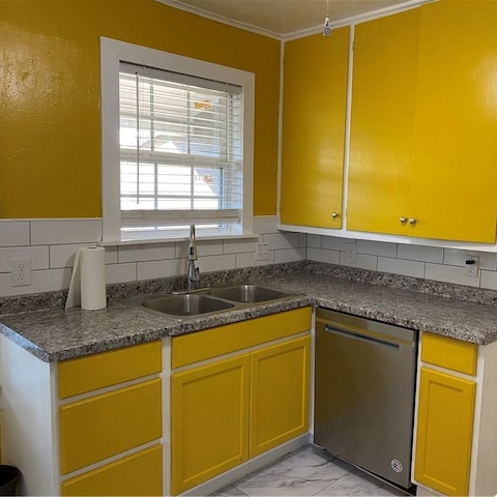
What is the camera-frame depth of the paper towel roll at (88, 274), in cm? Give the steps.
Opposite edges: (86, 247), (86, 310)
True size across the line of sight ≈ 28.9 cm
Apparent size = 310 - 247 = 63 px
Focal length ≈ 490 px
Depth = focal length * true size / apparent size = 490 * 28.9 / 63 = 224.8 cm
